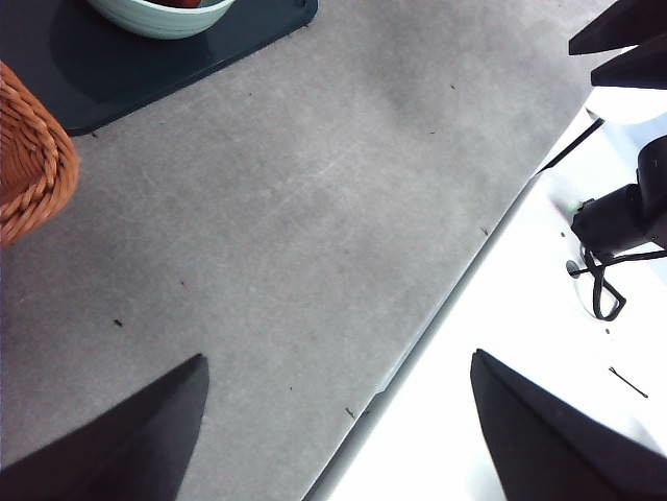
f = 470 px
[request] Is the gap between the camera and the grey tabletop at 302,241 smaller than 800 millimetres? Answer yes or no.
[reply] Yes
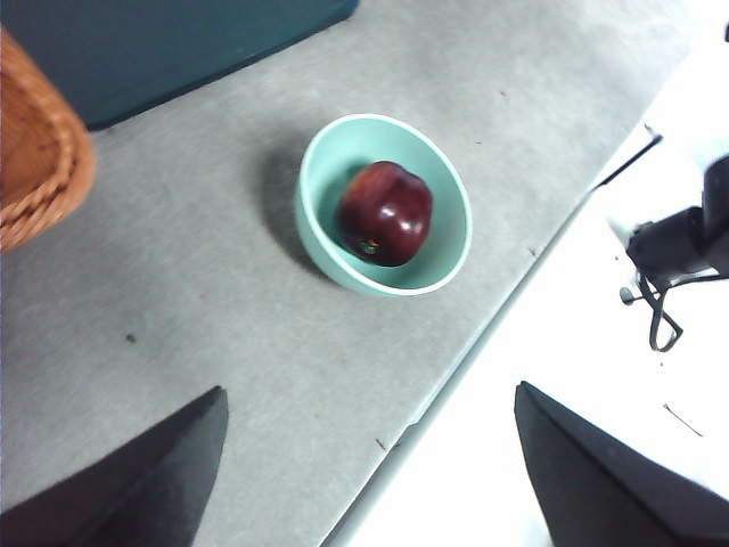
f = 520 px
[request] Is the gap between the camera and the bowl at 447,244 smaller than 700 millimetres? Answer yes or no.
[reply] Yes
